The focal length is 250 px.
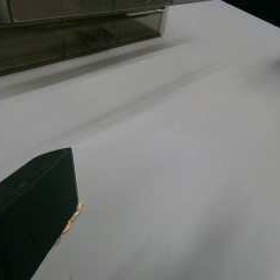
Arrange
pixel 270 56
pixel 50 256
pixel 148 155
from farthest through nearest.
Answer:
pixel 270 56, pixel 148 155, pixel 50 256

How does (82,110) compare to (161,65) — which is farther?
(161,65)

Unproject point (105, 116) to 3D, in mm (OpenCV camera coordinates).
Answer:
(-28, -20, 220)

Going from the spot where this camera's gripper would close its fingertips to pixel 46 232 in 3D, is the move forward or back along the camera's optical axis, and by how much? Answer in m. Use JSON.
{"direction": "back", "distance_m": 0.036}

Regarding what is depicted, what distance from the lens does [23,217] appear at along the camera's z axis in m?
0.066

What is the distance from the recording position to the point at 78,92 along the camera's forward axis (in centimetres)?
23.6

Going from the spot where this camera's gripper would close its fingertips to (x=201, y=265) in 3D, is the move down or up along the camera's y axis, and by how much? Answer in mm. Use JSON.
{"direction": "down", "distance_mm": 64}

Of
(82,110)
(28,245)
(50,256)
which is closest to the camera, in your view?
(28,245)

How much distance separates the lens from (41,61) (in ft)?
0.824

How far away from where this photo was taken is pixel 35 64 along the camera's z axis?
0.818 feet

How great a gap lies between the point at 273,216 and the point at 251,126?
101mm

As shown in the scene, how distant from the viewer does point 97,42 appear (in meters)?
0.287

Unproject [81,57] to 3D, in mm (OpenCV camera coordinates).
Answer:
(-61, -87, 280)

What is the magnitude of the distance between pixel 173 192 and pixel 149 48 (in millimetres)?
215

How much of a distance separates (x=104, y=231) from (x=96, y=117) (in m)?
0.099

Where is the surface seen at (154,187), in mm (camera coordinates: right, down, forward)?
(11, 33, 176)

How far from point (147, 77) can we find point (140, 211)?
0.160 metres

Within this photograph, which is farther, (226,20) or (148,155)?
(226,20)

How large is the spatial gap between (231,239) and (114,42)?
0.249 metres

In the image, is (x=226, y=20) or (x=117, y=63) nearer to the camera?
(x=117, y=63)

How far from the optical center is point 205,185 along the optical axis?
18.2 cm

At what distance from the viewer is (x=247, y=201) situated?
177mm

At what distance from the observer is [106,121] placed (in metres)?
0.215

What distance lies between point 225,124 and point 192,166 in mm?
71

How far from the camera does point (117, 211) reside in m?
0.159

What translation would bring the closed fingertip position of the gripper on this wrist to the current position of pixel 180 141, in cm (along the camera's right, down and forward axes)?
(0.8, -0.6, 10.1)

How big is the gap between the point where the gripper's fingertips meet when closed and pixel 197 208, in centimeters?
7.0
